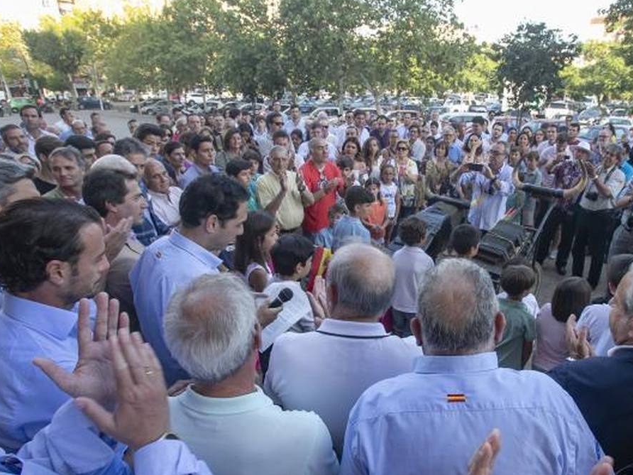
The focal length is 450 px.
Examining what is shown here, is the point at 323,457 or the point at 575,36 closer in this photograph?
the point at 323,457

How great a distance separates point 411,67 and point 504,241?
16311mm

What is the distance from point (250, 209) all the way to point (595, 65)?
129 ft

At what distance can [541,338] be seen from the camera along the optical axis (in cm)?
295

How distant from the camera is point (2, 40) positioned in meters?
45.5

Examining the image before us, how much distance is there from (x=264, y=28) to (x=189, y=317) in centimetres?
2010

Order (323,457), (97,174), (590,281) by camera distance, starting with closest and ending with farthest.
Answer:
(323,457) → (97,174) → (590,281)

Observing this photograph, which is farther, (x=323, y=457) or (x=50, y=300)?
(x=50, y=300)

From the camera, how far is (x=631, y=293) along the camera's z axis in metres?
1.68

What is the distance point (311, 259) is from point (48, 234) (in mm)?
1666

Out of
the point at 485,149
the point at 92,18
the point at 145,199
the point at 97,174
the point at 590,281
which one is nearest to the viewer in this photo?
the point at 97,174

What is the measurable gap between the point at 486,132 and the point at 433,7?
8957 mm

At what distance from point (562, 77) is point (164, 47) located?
24401 millimetres

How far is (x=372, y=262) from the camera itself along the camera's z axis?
1.99 meters

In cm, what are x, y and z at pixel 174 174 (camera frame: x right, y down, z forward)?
(-182, -82, 626)

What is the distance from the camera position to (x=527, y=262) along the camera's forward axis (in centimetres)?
480

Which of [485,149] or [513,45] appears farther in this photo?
[513,45]

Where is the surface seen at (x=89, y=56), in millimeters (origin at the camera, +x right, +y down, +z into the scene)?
(-20269, -16428, 45127)

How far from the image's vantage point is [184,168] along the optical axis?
6.52 m

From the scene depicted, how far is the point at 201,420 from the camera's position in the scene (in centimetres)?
148

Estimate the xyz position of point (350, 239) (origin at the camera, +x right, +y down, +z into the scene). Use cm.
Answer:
(37, 3, 459)

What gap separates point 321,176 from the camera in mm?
5951

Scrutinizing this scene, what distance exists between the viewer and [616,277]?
2.72 metres
